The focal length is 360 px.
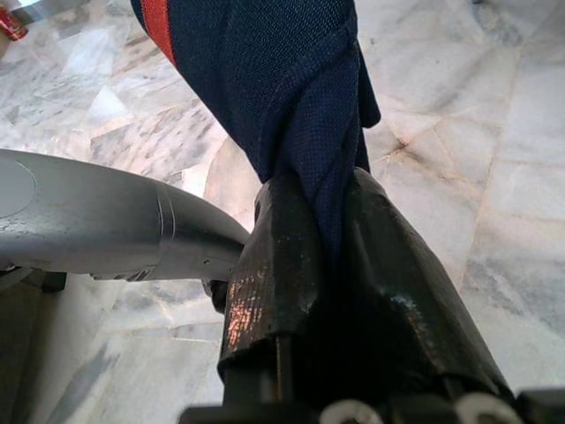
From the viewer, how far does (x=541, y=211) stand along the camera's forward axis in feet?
2.405

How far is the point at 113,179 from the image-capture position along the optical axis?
28.1cm

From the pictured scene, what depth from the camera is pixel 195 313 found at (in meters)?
0.828

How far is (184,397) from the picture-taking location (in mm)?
746

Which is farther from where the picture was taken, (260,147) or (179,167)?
(179,167)

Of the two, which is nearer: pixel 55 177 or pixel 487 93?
pixel 55 177

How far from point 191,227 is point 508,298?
0.636 m

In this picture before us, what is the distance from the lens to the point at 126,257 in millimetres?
289

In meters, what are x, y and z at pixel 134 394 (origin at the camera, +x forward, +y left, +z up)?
(0.784, 0.336, -0.414)

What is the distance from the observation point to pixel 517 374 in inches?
24.13

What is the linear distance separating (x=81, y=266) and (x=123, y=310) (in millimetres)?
703

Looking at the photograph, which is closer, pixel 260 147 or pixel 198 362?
pixel 260 147

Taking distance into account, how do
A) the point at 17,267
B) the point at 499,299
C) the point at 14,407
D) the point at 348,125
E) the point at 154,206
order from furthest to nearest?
1. the point at 14,407
2. the point at 499,299
3. the point at 154,206
4. the point at 17,267
5. the point at 348,125

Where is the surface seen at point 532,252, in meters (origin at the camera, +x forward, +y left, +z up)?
(0.702, -0.489, -0.087)

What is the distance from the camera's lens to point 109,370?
82.8cm

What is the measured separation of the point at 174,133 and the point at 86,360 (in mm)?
665

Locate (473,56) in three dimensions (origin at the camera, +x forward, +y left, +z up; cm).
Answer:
(96.5, -51.3, 41.5)

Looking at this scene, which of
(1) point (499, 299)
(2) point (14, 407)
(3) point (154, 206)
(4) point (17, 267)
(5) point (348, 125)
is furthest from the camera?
(2) point (14, 407)

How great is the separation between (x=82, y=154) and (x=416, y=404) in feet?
4.395

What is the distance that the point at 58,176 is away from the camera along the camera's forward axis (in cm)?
25.2

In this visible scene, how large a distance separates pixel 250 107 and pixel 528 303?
2.505 ft

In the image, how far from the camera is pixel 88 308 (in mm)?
926

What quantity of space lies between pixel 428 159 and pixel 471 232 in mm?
207
